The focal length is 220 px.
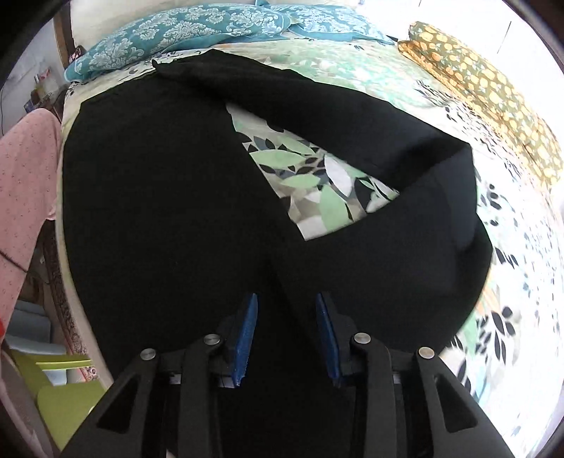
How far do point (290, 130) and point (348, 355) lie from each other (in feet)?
0.74

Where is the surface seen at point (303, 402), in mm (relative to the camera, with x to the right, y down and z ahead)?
(10, 87, 92)

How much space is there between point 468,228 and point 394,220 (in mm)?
111

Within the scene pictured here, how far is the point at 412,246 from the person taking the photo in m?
0.15

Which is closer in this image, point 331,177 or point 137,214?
point 137,214

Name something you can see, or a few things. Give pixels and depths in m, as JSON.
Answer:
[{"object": "pants", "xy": [158, 211], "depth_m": 0.137}]

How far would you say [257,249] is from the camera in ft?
0.46

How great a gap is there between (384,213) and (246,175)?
0.12 meters

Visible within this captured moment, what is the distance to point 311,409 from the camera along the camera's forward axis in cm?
9.0

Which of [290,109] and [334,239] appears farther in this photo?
[290,109]

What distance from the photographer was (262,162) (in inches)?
7.77

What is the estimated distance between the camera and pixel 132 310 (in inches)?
3.95

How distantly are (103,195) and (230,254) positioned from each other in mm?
131

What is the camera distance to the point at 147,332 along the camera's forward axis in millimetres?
96

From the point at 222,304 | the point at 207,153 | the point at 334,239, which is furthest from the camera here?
the point at 207,153

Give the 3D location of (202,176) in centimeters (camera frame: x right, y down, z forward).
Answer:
(-6.7, -5.2, 16.2)

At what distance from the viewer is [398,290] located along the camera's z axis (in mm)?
129

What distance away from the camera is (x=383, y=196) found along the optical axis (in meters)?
0.20
